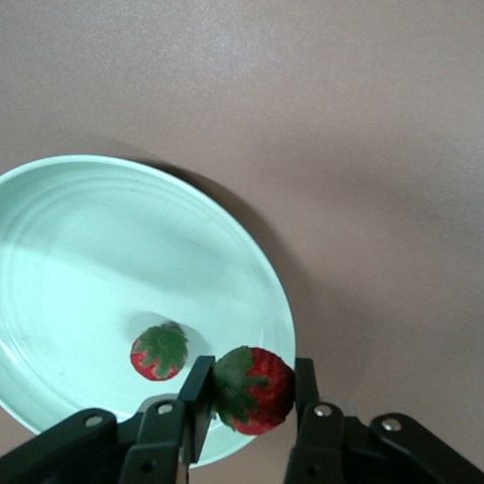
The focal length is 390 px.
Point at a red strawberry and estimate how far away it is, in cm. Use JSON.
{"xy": [159, 352], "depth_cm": 21.1}
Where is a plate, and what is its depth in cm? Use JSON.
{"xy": [81, 251], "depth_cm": 22.4}
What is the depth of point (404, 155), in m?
0.19
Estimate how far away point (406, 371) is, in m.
0.23
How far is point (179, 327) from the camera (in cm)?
23.4
